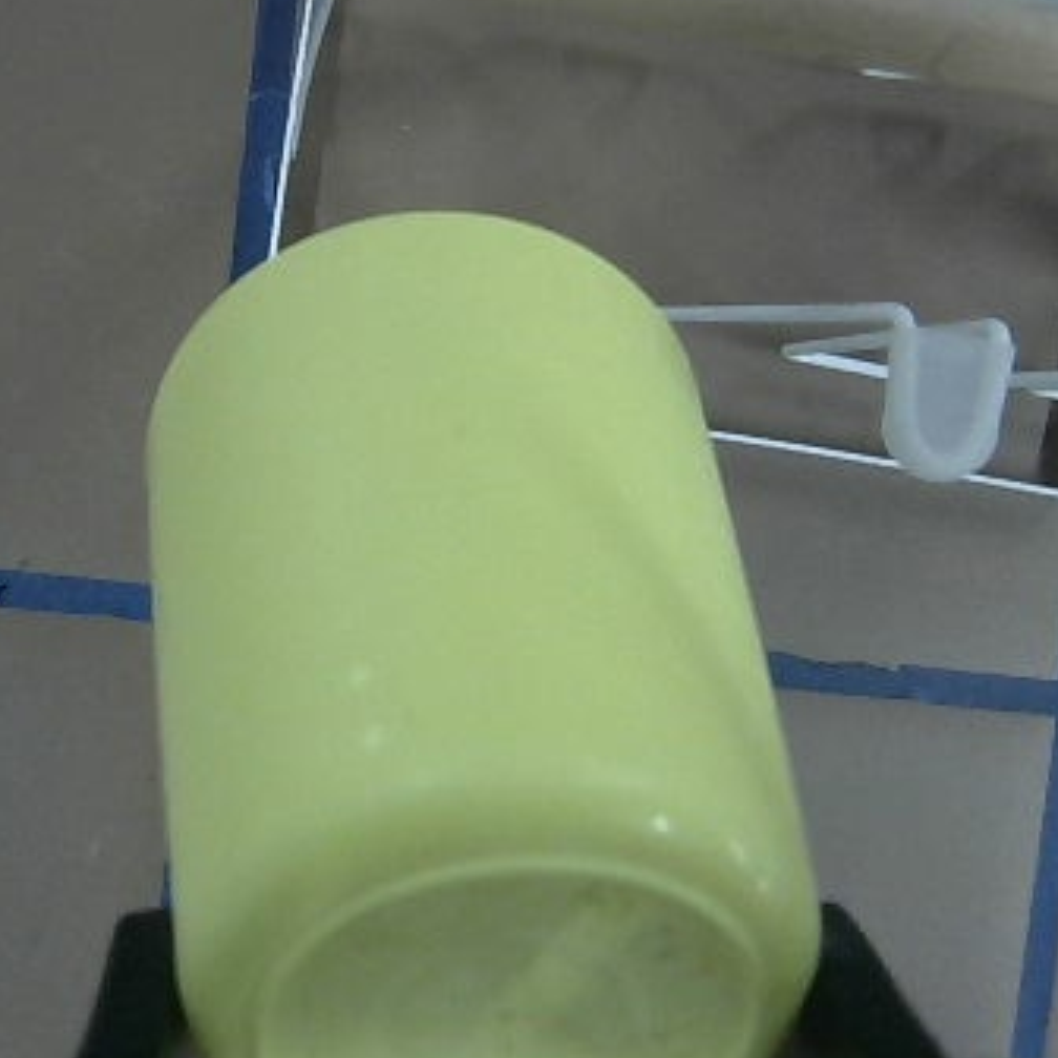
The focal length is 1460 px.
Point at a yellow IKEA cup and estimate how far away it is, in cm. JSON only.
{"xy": [502, 911], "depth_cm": 12.2}
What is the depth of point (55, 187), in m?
0.376
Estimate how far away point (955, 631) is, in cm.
39.9
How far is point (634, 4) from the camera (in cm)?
21.1
